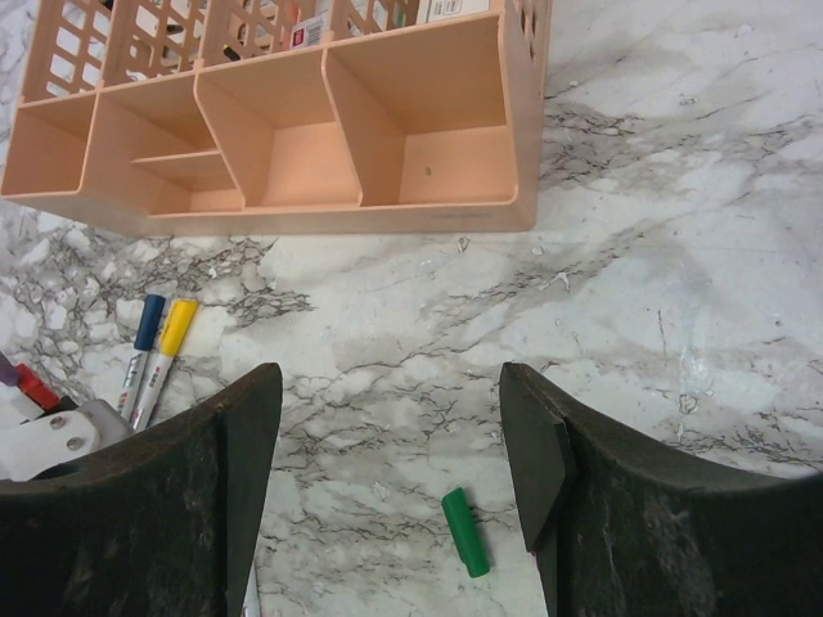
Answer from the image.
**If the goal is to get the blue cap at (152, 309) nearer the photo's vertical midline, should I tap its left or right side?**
left

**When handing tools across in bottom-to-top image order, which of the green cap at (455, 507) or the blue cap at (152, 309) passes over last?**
the blue cap

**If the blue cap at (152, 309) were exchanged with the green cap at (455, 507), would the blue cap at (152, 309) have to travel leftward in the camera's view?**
no

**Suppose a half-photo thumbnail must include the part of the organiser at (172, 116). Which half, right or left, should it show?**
left

